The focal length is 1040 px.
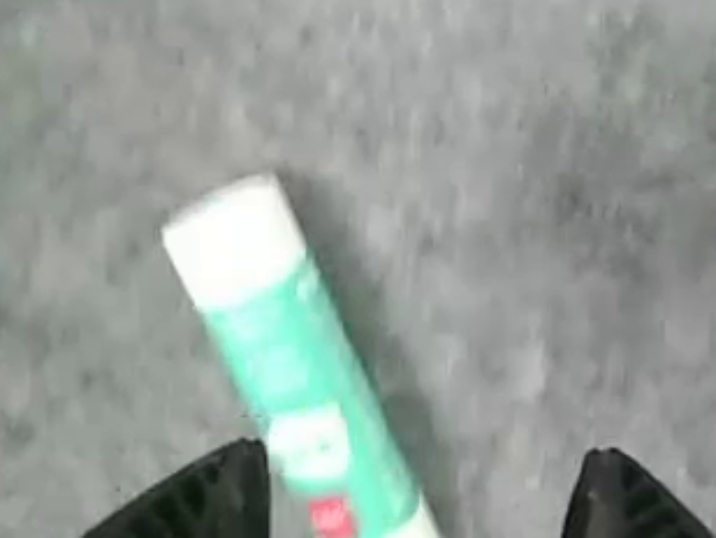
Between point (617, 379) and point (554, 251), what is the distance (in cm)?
2.6

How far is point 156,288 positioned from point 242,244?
0.109 feet

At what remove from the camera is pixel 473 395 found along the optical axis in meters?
0.183

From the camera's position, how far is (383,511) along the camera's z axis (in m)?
0.169

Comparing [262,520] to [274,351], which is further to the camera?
[274,351]

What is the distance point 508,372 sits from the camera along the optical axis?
18.2 centimetres

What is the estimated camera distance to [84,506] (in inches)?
7.45

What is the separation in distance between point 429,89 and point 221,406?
66mm

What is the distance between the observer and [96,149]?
172mm

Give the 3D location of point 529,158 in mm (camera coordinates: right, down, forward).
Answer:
(28, -18, 172)

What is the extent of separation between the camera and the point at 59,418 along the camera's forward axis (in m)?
0.185

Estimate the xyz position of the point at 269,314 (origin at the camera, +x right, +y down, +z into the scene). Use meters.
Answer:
(-0.013, 0.007, 0.154)

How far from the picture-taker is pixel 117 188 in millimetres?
174

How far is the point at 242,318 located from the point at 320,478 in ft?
0.097

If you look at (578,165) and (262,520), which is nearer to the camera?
(262,520)

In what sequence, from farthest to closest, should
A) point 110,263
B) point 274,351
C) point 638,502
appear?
point 110,263 > point 274,351 > point 638,502

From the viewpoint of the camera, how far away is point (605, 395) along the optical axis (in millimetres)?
183

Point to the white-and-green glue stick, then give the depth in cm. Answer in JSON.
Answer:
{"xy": [307, 413], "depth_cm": 16.0}
